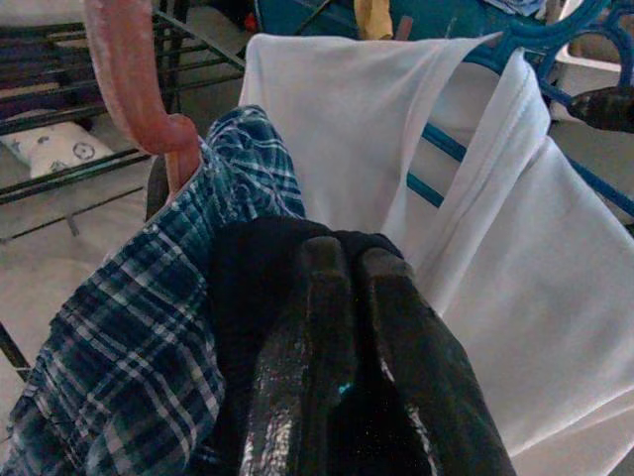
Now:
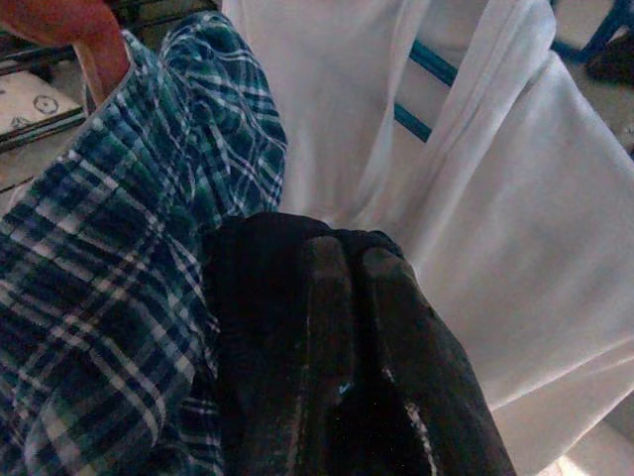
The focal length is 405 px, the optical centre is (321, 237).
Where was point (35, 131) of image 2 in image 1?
[71, 174]
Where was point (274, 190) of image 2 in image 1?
hidden
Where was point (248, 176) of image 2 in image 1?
hidden
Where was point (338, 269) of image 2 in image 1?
on the gripper
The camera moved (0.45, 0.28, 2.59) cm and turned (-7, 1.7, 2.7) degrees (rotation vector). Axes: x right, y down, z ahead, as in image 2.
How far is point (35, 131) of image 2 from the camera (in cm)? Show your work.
Match in image 1: (71, 174)
Lens distortion: small
Corrected for the turn = (71, 174) rotated by (7, -1.7, -2.7) degrees = (43, 133)
Parallax in x = 43 - 35 = 8 px, too small to triangulate
Depth ≈ 102.7 cm
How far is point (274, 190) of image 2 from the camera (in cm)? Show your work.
Match in image 1: hidden, so can't triangulate
Depth ≈ 18.1 cm
